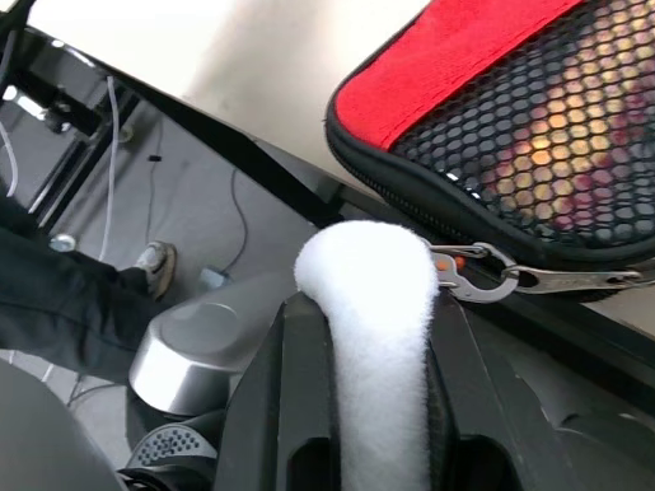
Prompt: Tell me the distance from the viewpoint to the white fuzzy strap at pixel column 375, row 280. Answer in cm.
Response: approximately 7.4 cm

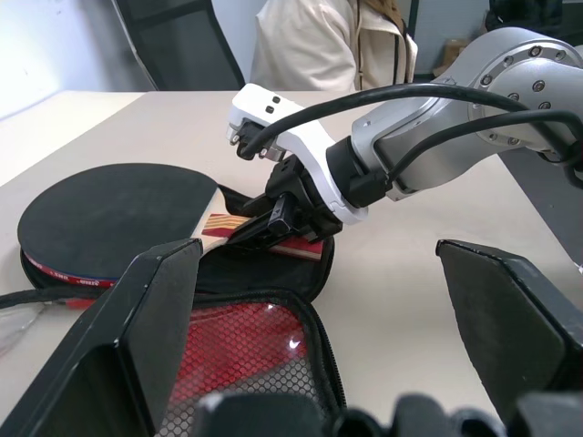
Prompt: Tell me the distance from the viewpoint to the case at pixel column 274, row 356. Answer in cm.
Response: approximately 22.4 cm

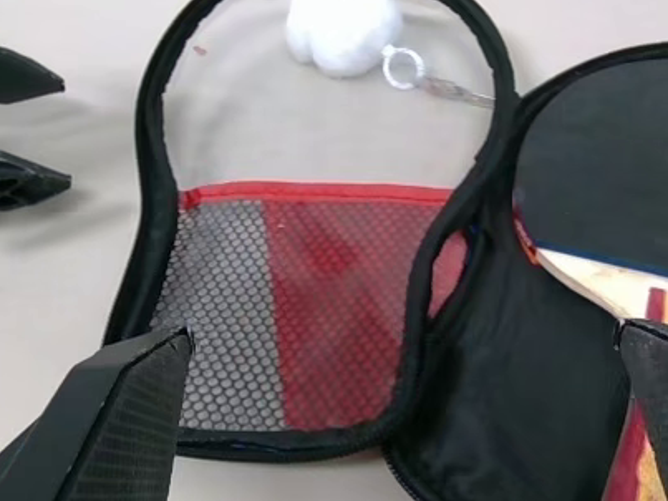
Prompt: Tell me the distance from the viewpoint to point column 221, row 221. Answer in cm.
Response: approximately 28.5 cm

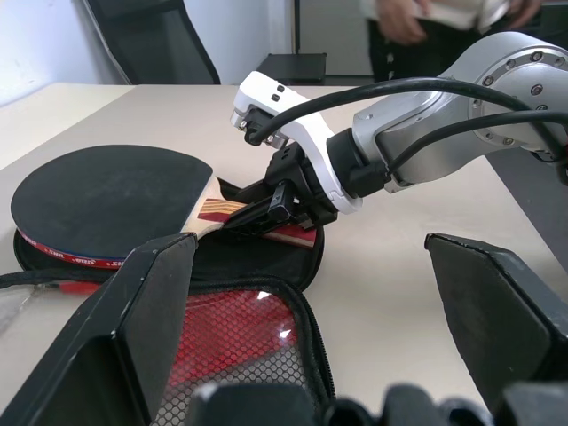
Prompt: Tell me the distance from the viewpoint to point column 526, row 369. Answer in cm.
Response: approximately 6.3 cm

